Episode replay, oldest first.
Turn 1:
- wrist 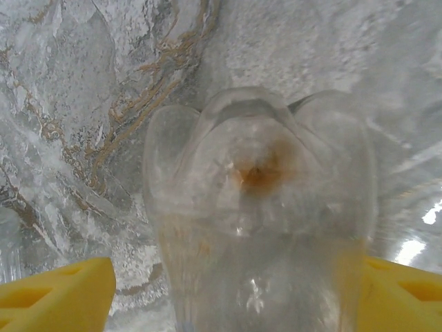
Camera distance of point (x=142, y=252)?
About 0.127 metres
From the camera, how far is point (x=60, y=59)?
About 0.128 metres
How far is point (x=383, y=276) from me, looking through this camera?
About 0.072 metres
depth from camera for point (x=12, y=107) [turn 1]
About 0.138 metres
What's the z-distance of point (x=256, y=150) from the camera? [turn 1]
About 0.103 metres
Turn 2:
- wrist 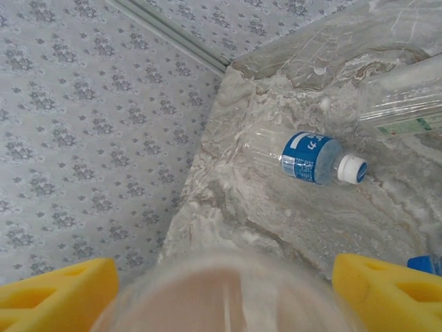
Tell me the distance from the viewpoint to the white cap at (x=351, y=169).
About 0.297 metres
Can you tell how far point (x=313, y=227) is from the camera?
About 0.343 metres
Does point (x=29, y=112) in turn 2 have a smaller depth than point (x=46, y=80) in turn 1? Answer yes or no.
No
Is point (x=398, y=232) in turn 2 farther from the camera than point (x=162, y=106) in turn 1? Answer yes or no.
Yes
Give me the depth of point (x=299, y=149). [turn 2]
About 0.327 metres
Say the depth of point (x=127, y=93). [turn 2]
About 0.662 metres
